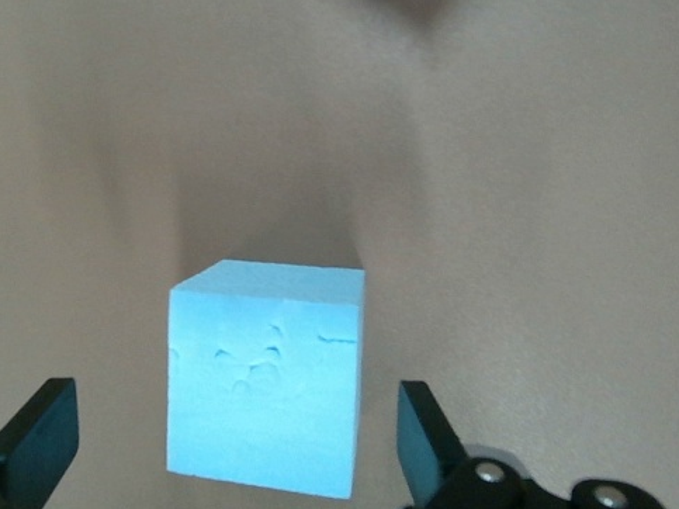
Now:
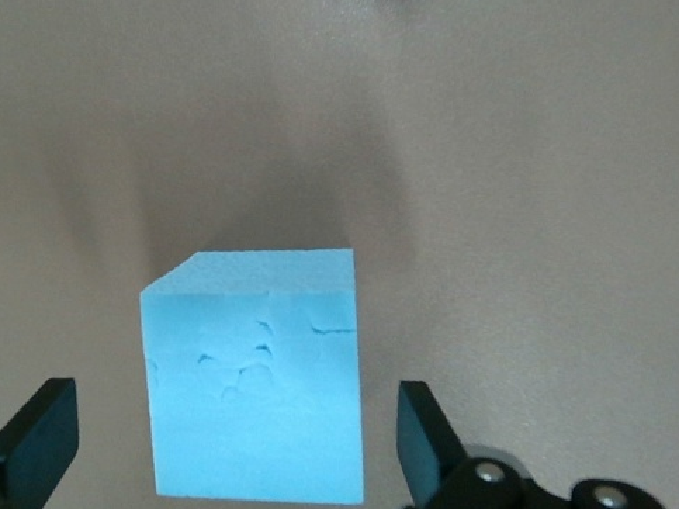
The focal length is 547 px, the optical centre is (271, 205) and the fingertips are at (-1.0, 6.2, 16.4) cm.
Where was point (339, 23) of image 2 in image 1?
[370, 64]
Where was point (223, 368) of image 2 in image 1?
[237, 363]
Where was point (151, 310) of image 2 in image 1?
[178, 306]
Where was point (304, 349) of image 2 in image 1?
[309, 354]
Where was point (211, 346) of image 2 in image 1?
[228, 343]
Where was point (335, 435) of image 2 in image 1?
[329, 433]
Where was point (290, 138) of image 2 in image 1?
[316, 164]
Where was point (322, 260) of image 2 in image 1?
[334, 278]
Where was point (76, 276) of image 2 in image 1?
[114, 270]
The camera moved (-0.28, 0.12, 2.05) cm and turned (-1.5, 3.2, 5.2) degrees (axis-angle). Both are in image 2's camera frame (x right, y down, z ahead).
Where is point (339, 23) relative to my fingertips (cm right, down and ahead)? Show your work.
Match in image 1: (370, 64)
Lens distortion: small
Corrected for the turn = (370, 64) rotated by (1.5, -3.2, -5.2) degrees = (326, 43)
Parallax in y = 43 - 23 = 20 px
Pixels from centre = 43 - 205 = -162 px
Depth = (focal length · move down - pixels from centre · move ahead) / parallax = (547 · 0.12 - (-162) · 2.05) / 20 = (65.64 - (-332.1)) / 20 = 397.74 / 20 = 19.9 cm
Right of the camera = (x - centre x) · depth / focal length = (339 - 271) · 19.9 / 547 = 2.5 cm
Down from the camera = (y - centre y) · depth / focal length = (23 - 205) · 19.9 / 547 = -6.6 cm
Offset = (right, down, depth) - fingertips = (2.5, -6.6, 19.9) - (-1.0, 6.2, 16.4) = (3.5, -12.8, 3.5) cm
Would closing now pinch that exact spot? no
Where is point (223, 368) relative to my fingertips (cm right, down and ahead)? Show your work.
Match in image 1: (237, 363)
Lens distortion: small
Corrected for the turn = (237, 363) rotated by (1.5, -3.2, -5.2) degrees = (220, 352)
Parallax in y = 352 - 368 = -16 px
Pixels from centre = 352 - 205 = 147 px
Depth = (focal length · move down - pixels from centre · move ahead) / parallax = (547 · 0.12 - 147 · 2.05) / (-16) = (65.64 - 301.35) / (-16) = -235.71 / (-16) = 14.7 cm
Right of the camera = (x - centre x) · depth / focal length = (223 - 271) · 14.7 / 547 = -1.3 cm
Down from the camera = (y - centre y) · depth / focal length = (368 - 205) · 14.7 / 547 = 4.4 cm
Offset = (right, down, depth) - fingertips = (-1.3, 4.4, 14.7) - (-1.0, 6.2, 16.4) = (-0.3, -1.8, -1.7) cm
Would closing now pinch that exact spot? no
